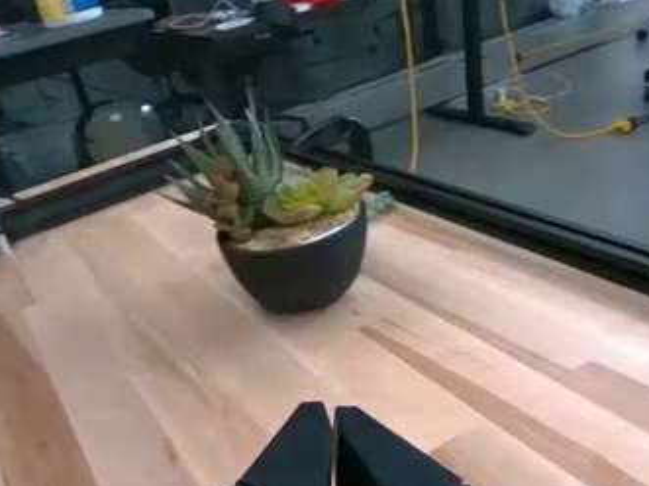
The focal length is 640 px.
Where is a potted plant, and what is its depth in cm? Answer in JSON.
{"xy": [287, 210], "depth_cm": 40.1}
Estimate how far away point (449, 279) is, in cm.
43.0
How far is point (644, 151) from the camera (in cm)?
264.8
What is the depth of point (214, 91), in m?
2.900
